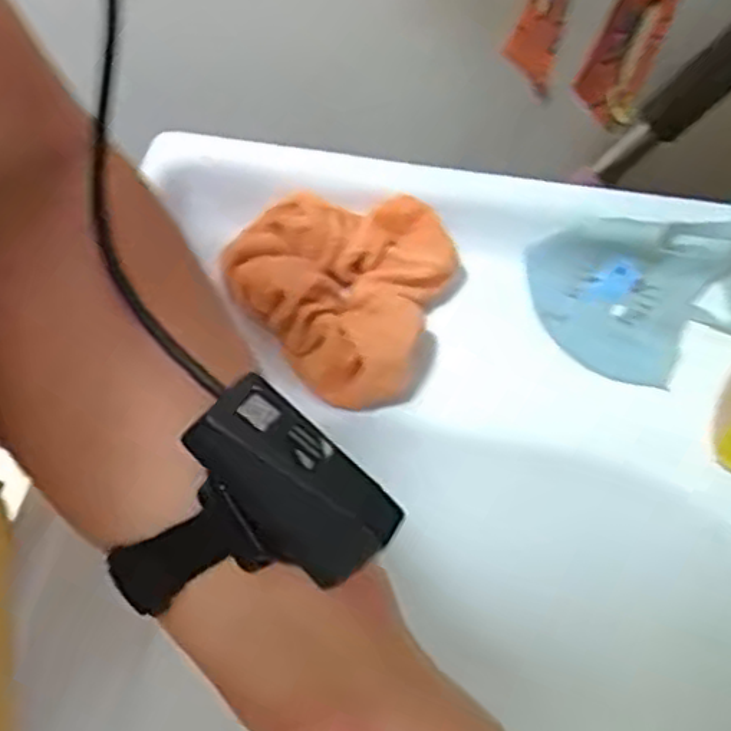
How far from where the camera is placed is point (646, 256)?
0.47 meters

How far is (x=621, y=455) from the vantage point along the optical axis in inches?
17.67

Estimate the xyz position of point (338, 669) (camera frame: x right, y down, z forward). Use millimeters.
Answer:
(-10, 108, 315)

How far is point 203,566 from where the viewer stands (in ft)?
1.01

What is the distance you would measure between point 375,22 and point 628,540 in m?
0.36

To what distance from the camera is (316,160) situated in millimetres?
490

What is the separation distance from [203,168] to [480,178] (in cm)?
15.7

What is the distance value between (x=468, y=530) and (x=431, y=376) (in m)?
0.09

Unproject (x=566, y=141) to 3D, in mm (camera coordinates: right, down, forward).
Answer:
(131, -146, 563)

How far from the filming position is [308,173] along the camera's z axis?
49.2 centimetres

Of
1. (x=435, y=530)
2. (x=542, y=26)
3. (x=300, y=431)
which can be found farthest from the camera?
(x=435, y=530)

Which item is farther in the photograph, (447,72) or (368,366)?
(447,72)

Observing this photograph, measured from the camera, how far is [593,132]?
21.73 inches

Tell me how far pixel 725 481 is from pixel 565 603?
11.5 cm

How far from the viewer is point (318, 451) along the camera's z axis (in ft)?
0.93

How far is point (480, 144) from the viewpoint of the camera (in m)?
0.60

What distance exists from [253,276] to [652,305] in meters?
0.22

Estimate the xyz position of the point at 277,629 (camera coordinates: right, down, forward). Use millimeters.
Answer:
(-31, 93, 313)

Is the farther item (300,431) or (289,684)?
(289,684)

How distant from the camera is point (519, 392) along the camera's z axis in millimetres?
469

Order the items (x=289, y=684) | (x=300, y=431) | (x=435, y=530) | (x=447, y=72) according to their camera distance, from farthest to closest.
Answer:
(x=447, y=72), (x=435, y=530), (x=289, y=684), (x=300, y=431)

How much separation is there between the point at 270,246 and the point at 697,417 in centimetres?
24.0

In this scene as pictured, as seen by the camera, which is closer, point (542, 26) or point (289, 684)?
point (289, 684)
